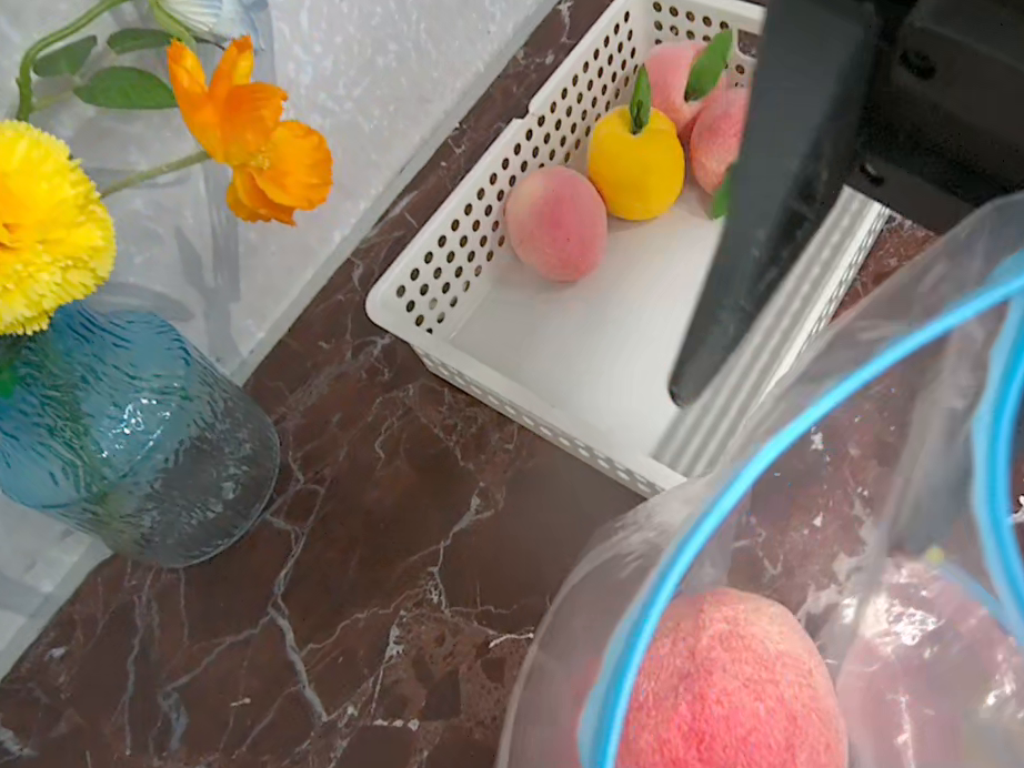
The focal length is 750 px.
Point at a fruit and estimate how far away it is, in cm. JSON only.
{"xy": [558, 210], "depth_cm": 51.4}
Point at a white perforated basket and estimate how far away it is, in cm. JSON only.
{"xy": [558, 353], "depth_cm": 53.3}
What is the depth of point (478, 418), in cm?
52.2
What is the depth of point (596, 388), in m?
0.515
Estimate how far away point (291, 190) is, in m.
0.303
